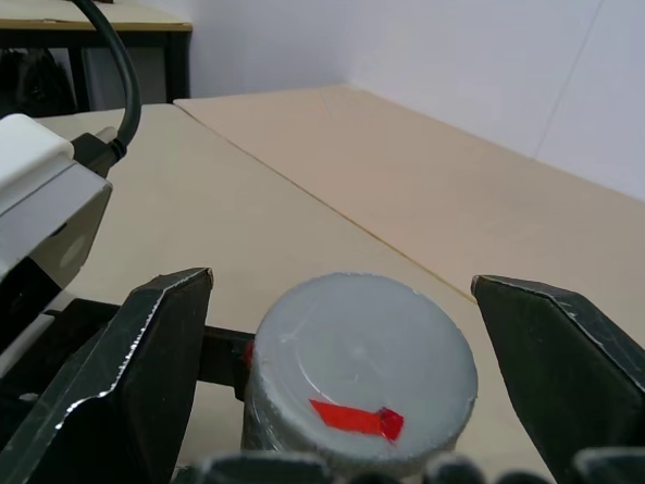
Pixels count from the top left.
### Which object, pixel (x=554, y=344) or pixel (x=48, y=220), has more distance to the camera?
pixel (x=48, y=220)

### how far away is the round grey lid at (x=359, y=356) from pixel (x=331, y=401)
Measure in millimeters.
10

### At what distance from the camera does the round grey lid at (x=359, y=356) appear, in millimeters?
81

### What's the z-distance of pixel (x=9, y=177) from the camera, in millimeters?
91

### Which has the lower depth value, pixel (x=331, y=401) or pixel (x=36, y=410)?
pixel (x=36, y=410)

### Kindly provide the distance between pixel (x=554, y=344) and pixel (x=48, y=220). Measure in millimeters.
107

